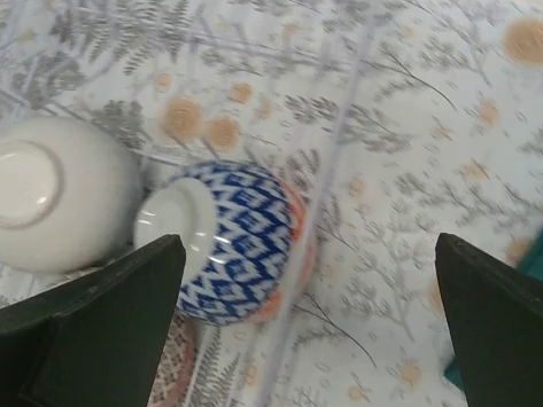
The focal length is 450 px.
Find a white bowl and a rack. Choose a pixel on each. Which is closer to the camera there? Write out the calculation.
White bowl: at (51, 194), depth ≈ 28.0 cm
Rack: at (132, 18), depth ≈ 41.1 cm
Comparison: 28.0 < 41.1
Closer to the camera: white bowl
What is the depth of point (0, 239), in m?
0.286
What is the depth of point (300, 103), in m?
0.371
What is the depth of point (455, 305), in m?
0.131
